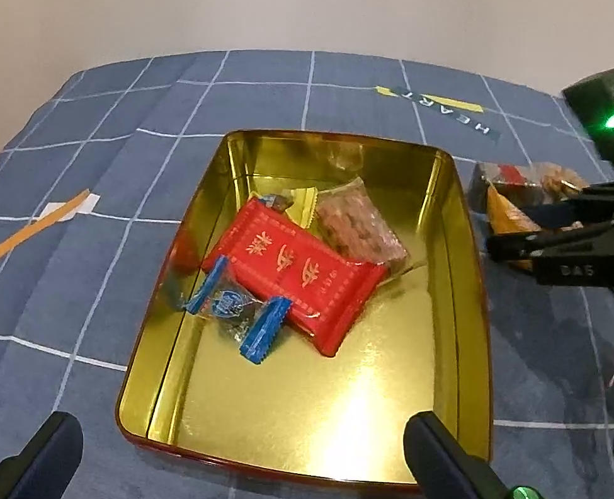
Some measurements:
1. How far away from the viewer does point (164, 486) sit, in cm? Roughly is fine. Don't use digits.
seventeen centimetres
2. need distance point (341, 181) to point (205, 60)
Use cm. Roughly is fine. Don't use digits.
thirty-four centimetres
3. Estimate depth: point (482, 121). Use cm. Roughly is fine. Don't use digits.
forty-one centimetres
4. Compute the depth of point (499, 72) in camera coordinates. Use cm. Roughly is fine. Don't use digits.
forty-nine centimetres
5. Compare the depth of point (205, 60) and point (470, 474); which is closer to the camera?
point (470, 474)
